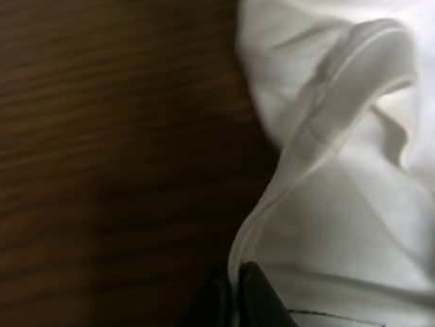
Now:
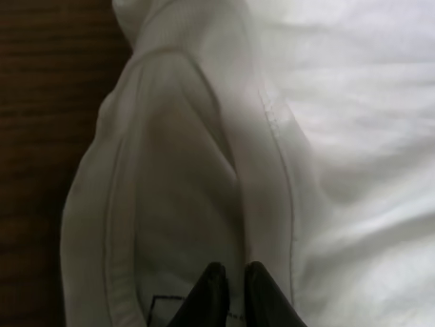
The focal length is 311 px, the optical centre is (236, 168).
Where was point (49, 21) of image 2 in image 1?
[33, 72]
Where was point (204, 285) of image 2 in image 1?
on the gripper
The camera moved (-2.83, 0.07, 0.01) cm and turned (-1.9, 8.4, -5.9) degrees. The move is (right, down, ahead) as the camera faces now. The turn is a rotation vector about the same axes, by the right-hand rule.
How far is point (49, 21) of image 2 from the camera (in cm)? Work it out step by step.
Same point in image 1: (33, 72)
Lens distortion: small
Without the rotation = (33, 72) rotated by (1.9, -8.4, 5.9) degrees = (-29, 23)
Disparity in x = -29 - 49 = -78 px
Pixels from centre = -29 - 236 = -265 px
Depth = (focal length × move right - pixels from centre × move ahead) / disparity = (311 × (-2.83) - (-265) × 0.01) / (-78) = (-880.13 - (-2.65)) / (-78) = -877.48 / (-78) = 11.2 cm
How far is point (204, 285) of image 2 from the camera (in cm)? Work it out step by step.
Same point in image 1: it moves with the camera, so can't triangulate
Depth by eye ≈ 7.5 cm
